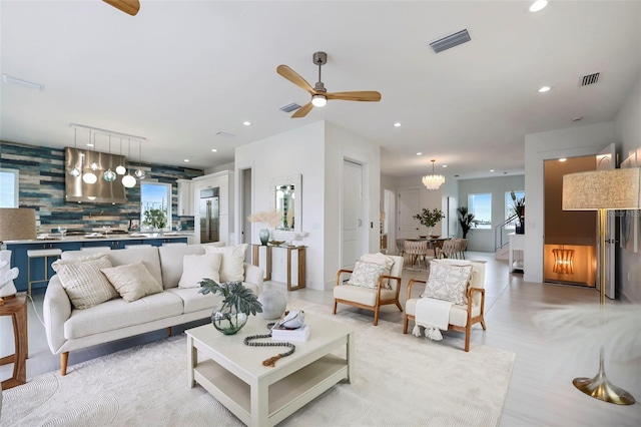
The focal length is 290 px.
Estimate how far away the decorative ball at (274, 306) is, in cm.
254.1
